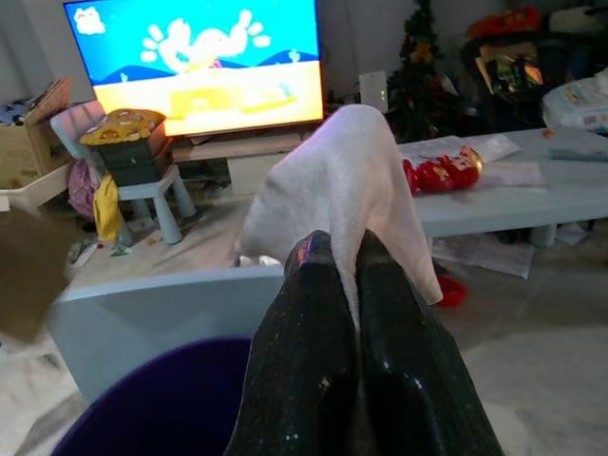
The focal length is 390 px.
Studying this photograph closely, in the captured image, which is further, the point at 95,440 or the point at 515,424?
the point at 515,424

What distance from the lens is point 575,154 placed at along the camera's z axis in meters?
1.040

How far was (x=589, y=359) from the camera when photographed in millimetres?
996

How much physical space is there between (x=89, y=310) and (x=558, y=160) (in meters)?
1.134

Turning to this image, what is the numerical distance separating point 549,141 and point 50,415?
1.608m

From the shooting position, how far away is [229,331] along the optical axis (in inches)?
18.25

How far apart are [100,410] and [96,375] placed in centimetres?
12.6

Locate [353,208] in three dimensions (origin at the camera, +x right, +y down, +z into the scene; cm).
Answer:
(1.0, -0.3, 8.2)

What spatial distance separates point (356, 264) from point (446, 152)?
45.87 inches

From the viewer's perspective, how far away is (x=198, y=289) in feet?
1.468

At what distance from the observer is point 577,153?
1042 millimetres

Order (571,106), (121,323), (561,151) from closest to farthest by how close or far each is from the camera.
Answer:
1. (121,323)
2. (561,151)
3. (571,106)

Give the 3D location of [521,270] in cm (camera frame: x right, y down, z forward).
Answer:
(74.1, 16.0, 132.1)

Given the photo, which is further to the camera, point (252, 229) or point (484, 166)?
point (484, 166)

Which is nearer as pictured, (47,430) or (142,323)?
(142,323)

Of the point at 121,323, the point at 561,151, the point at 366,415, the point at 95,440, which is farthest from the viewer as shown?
the point at 561,151

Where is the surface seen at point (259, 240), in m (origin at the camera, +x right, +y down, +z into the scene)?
(-0.015, 0.006, 0.133)

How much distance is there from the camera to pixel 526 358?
3.346ft

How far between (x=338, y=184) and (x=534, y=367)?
114.3 cm

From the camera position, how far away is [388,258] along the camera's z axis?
0.238 feet

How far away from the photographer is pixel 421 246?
0.419ft

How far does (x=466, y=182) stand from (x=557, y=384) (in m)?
0.544

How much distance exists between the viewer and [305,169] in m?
0.108
